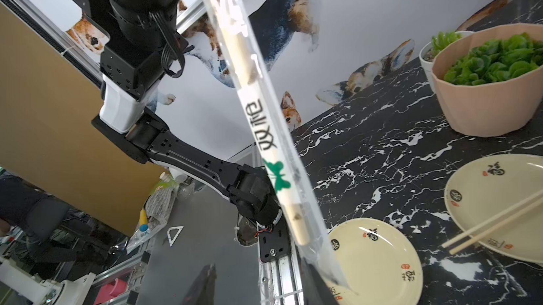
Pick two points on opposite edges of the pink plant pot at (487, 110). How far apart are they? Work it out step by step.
True size ≈ 15.7 cm
Edges: (489, 28), (517, 129)
Size in the image = √((517 - 489)² + (129 - 28)²) = 105 px
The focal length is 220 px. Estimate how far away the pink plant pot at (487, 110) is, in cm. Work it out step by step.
Depth = focal length × true size / size in the image = 220 × 15.7 / 105 = 32.9 cm
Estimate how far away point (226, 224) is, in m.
0.611
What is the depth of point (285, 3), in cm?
53.9
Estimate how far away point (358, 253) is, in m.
0.374
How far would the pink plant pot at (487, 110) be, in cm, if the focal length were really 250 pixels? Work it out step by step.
Depth = focal length × true size / size in the image = 250 × 15.7 / 105 = 37.4 cm
